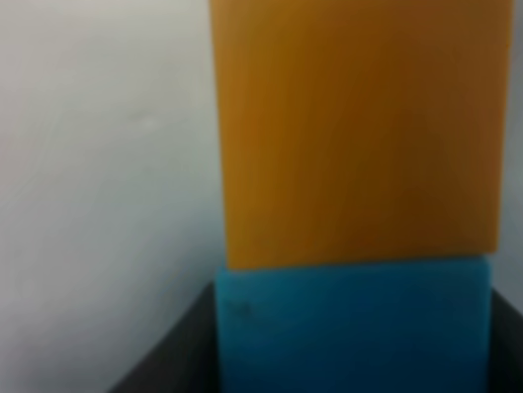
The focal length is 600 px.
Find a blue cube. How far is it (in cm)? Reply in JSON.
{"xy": [354, 324], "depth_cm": 9.2}
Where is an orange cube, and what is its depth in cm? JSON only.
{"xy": [360, 116], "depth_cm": 8.4}
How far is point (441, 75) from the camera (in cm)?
8.4
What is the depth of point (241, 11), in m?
0.078
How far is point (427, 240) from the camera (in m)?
0.089
